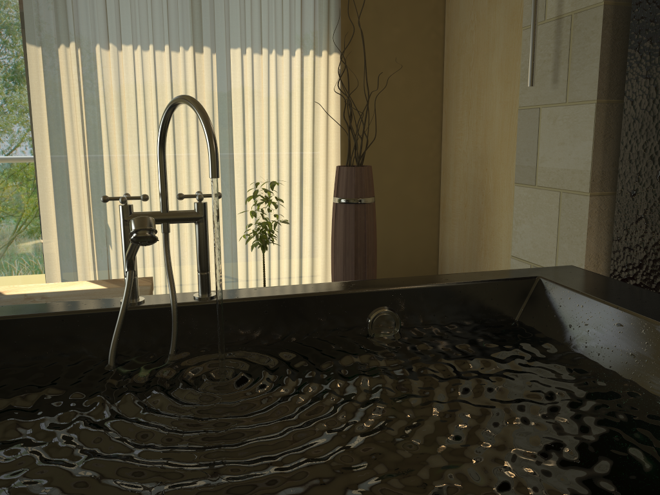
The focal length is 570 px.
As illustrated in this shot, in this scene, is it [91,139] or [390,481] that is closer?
[390,481]

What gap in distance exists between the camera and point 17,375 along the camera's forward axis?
1.19m

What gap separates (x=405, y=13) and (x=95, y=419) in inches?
126

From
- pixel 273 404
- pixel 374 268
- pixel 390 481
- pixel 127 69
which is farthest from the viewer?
pixel 127 69

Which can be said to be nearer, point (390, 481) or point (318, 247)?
point (390, 481)

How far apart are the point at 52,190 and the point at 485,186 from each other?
96.0 inches

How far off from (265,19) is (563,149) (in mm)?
2003

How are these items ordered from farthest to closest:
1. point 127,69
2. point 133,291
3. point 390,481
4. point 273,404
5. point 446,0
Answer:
point 446,0, point 127,69, point 133,291, point 273,404, point 390,481

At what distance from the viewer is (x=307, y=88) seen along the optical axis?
3446mm

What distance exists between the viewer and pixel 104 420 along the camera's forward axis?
39.5 inches

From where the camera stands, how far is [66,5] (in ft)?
10.1

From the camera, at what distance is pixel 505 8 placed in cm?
297

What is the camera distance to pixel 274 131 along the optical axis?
3.46 meters

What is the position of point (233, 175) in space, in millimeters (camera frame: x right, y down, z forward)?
(-577, -378, 3423)

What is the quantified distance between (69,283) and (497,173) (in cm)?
232

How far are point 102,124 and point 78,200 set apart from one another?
0.46 meters

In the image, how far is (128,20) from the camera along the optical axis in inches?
124

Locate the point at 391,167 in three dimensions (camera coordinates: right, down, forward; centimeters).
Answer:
(40, -46, 372)

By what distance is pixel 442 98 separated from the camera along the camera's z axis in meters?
3.72

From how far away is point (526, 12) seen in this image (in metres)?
2.24

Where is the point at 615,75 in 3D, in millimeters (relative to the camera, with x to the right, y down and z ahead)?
(949, -541, 1897)

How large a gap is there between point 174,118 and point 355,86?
112 centimetres

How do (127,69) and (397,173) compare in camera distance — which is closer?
(127,69)
